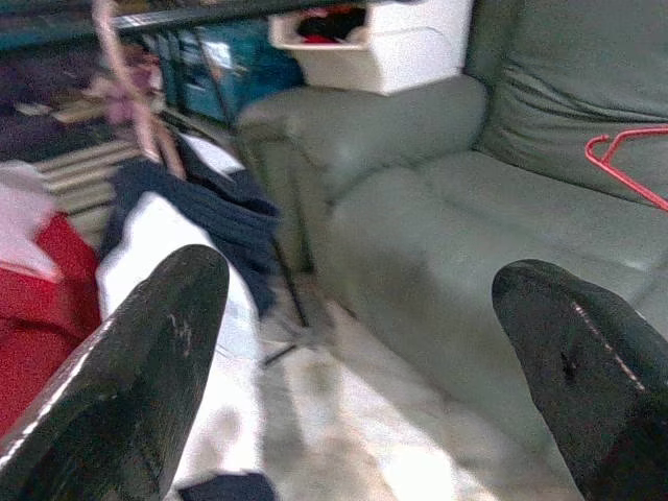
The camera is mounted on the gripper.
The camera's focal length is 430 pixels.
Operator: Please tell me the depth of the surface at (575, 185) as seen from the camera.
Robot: 0.989 m
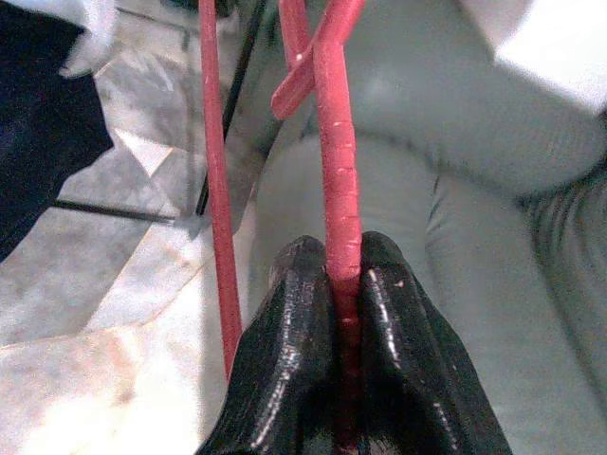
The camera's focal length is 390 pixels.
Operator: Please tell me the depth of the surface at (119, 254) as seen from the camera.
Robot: 0.782 m
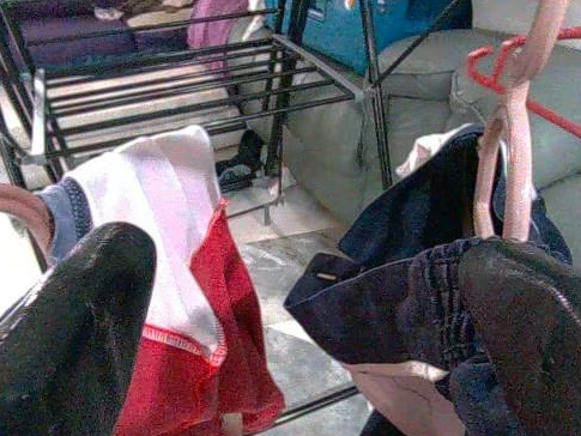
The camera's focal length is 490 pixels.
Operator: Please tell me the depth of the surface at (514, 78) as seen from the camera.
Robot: 0.159 m
